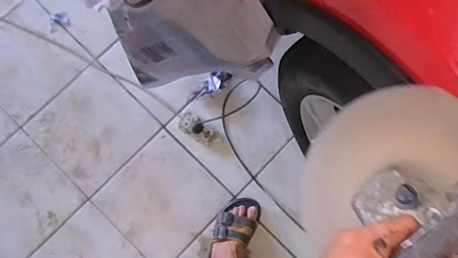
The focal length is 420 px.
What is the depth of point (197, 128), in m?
1.246
